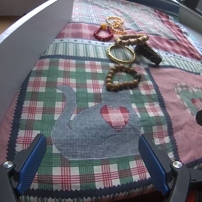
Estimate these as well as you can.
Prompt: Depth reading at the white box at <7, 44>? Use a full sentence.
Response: Seen from the camera, the white box at <7, 44> lies at a depth of 12.9 centimetres.

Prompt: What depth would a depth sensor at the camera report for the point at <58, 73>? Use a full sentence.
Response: The point at <58, 73> appears at a camera distance of 23.1 centimetres.

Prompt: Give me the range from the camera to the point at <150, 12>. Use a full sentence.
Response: The distance between the lens and the point at <150, 12> is 56.3 centimetres.

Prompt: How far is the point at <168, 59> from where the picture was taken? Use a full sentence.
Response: The distance between the lens and the point at <168, 59> is 34.3 centimetres.

